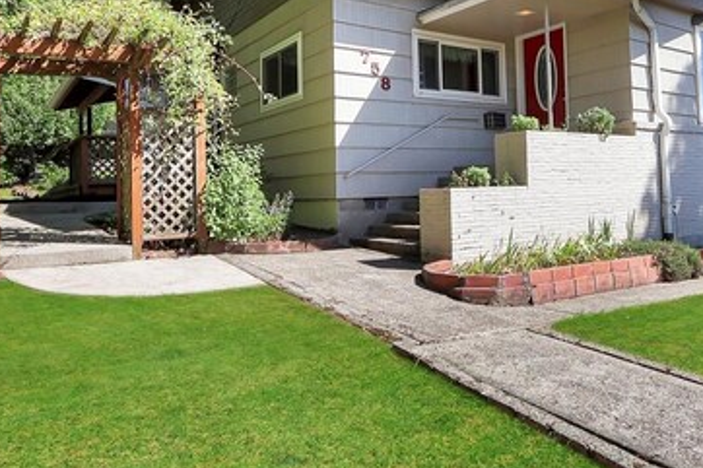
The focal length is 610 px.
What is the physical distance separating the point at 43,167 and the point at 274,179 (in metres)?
16.7

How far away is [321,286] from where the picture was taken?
6327 mm

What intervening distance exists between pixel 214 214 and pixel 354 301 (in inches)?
152

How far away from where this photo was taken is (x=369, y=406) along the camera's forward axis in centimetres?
325

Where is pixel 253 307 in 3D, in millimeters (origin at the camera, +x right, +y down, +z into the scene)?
(-844, 657, 5529)

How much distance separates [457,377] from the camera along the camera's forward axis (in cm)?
359

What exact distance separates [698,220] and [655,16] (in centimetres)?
320

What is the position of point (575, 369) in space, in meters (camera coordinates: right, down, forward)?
(1.40, 0.85, 3.67)

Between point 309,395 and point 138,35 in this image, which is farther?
point 138,35

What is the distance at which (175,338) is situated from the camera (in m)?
4.63

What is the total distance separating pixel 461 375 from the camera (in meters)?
3.62

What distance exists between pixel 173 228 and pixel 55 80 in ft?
67.5

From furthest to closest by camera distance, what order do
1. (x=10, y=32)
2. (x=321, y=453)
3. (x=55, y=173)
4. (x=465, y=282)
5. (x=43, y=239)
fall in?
(x=55, y=173), (x=43, y=239), (x=10, y=32), (x=465, y=282), (x=321, y=453)

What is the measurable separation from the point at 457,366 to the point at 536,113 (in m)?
7.87

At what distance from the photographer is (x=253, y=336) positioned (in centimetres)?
461

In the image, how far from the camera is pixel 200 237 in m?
8.87

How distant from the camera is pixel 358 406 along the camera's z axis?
3.26 meters

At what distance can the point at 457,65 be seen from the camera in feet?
34.9

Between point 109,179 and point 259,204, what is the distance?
978 centimetres

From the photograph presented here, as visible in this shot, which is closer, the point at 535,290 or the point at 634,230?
the point at 535,290

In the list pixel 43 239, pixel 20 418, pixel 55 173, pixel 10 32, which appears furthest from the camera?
pixel 55 173

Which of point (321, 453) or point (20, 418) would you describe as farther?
point (20, 418)

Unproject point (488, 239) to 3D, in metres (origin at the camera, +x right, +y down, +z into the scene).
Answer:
(1.61, 0.07, 6.99)
